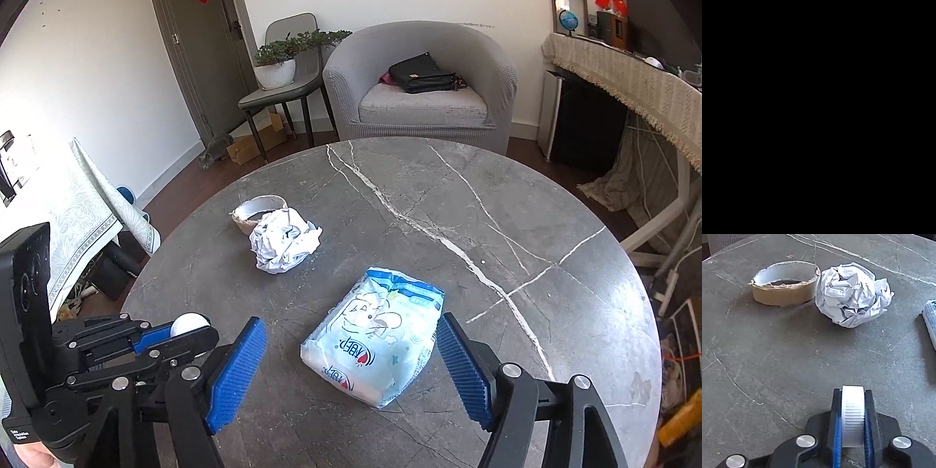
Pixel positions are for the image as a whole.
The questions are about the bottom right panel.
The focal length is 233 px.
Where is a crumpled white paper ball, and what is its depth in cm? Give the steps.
Location: (852, 295)
Opposite edges: (817, 278), (883, 313)
Size in the image = √((883 − 817)² + (313 − 278)²) = 75 px
Actual size ≈ 5.4 cm
Depth = focal length × actual size / size in the image = 233 × 5.4 / 75 = 16.8 cm
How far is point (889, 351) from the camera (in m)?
0.167
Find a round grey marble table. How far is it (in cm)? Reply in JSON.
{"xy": [722, 375], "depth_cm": 12.9}
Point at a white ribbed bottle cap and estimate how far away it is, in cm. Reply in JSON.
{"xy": [852, 414], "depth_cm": 10.1}
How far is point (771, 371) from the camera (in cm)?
13.9
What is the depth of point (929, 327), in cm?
18.4
